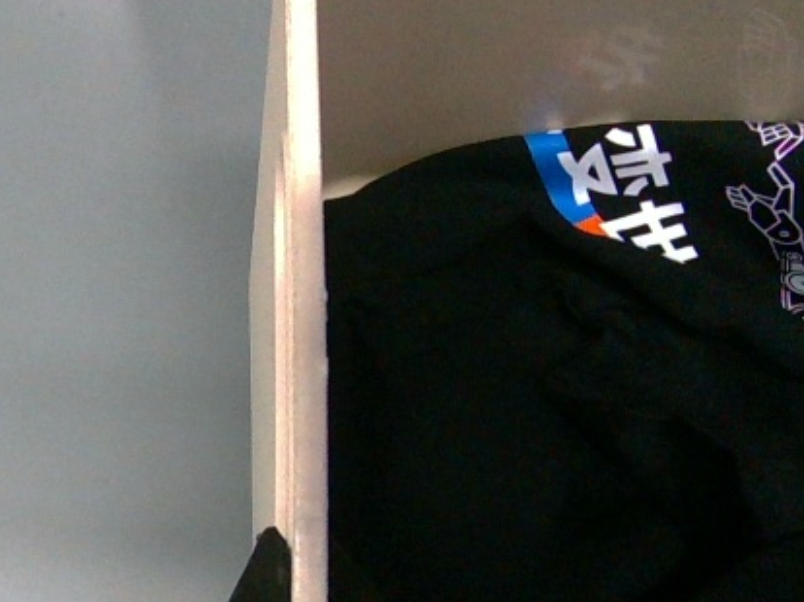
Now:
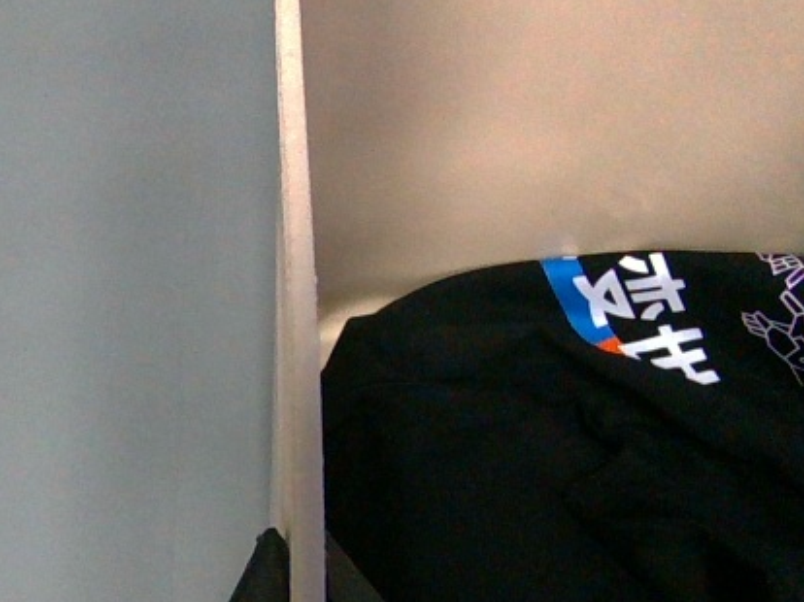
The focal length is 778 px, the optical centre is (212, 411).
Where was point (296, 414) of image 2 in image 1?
moved
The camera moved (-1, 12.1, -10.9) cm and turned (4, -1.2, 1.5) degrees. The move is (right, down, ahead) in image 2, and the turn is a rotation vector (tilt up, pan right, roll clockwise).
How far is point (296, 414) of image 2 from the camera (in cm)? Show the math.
Match in image 1: it moved, so can't triangulate
Depth by eye ~ 8.1 cm
